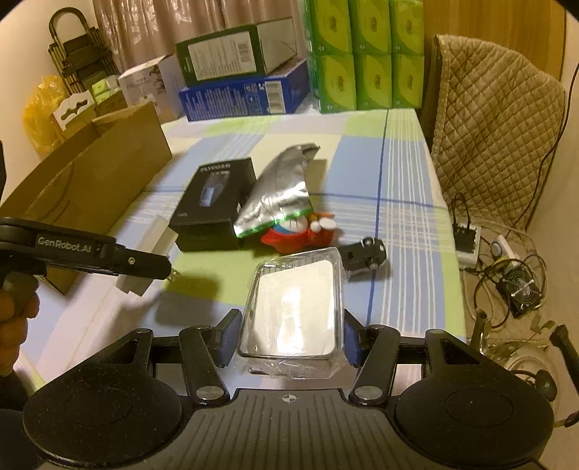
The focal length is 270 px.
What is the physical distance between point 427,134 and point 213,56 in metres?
0.55

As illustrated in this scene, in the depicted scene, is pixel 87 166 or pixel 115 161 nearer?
pixel 87 166

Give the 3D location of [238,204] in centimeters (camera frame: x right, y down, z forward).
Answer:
(-5.5, -5.0, 28.8)

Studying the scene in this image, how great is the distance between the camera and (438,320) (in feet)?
0.70

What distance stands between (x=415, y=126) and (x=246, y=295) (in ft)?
1.48

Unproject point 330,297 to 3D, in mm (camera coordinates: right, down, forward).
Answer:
(21, 23, 130)

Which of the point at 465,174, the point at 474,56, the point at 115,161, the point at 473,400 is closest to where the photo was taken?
the point at 473,400

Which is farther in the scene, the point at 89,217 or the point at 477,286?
the point at 477,286

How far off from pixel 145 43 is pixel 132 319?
1.96 meters

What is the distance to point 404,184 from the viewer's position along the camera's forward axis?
340 mm

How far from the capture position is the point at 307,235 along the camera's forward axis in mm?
261

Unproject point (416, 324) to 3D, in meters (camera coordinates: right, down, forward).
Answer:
(0.112, 0.065, 0.214)

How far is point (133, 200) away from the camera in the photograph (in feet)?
1.34

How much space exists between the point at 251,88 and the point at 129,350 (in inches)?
22.48

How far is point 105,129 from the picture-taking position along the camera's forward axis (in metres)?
0.45

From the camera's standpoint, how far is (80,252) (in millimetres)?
118

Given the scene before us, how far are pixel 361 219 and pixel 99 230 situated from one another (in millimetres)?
380

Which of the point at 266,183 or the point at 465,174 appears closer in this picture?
the point at 266,183

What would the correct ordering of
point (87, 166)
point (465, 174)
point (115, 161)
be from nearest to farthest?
point (87, 166), point (115, 161), point (465, 174)

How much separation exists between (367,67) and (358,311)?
48.1 cm

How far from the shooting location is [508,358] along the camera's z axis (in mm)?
292

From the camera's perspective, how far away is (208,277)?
0.28 meters

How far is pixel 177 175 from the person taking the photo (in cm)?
43.5
